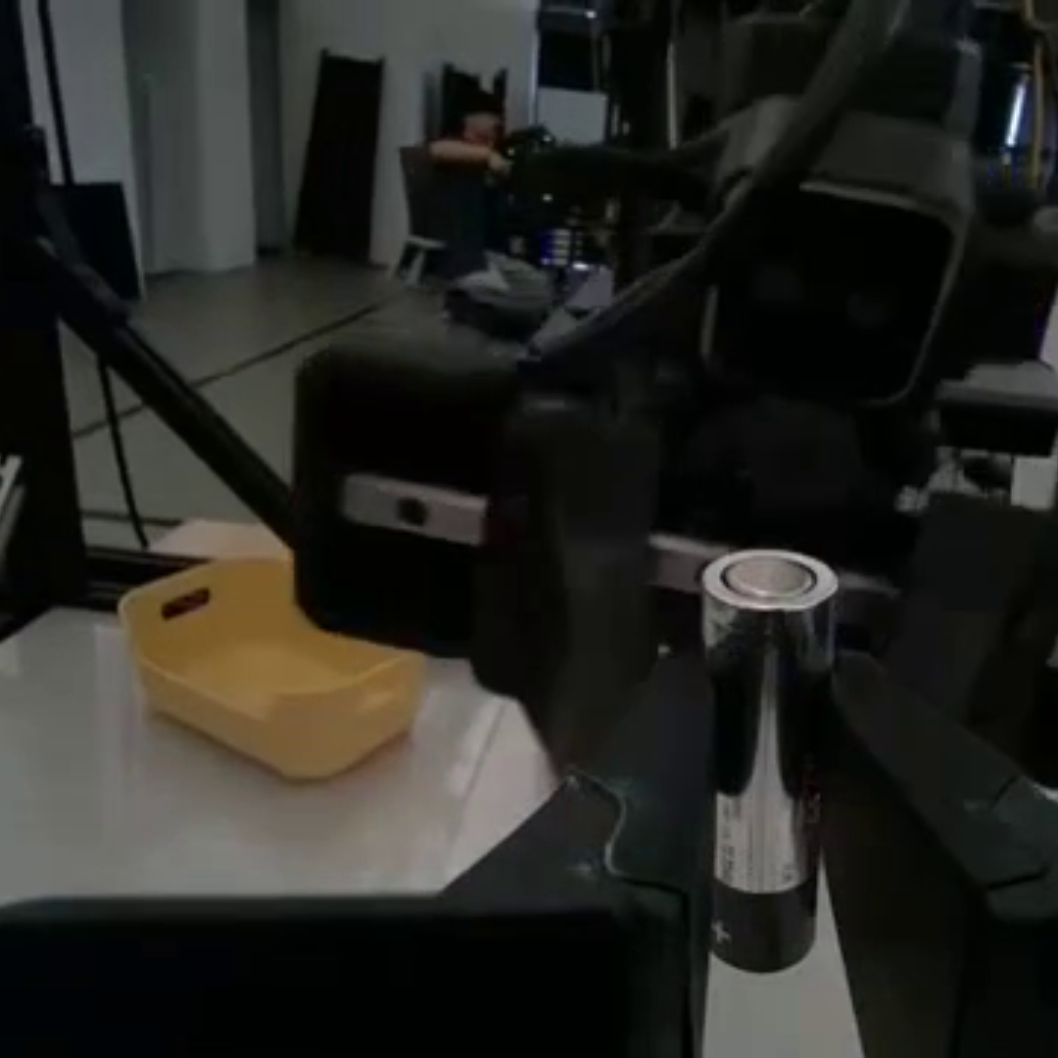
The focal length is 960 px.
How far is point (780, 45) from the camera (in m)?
0.207
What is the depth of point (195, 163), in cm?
558.7
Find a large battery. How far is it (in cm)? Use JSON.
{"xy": [765, 586], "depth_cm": 10.0}
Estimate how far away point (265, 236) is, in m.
6.169
